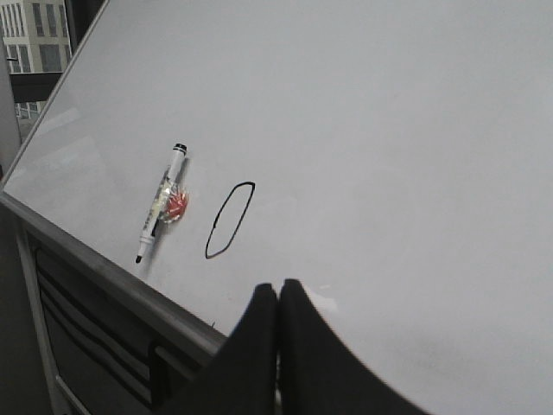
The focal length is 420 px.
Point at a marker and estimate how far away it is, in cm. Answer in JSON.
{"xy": [179, 150], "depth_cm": 46.8}
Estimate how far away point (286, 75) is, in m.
0.440
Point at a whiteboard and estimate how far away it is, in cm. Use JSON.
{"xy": [386, 124], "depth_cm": 35.0}
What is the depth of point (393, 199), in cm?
32.2
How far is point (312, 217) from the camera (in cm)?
35.9
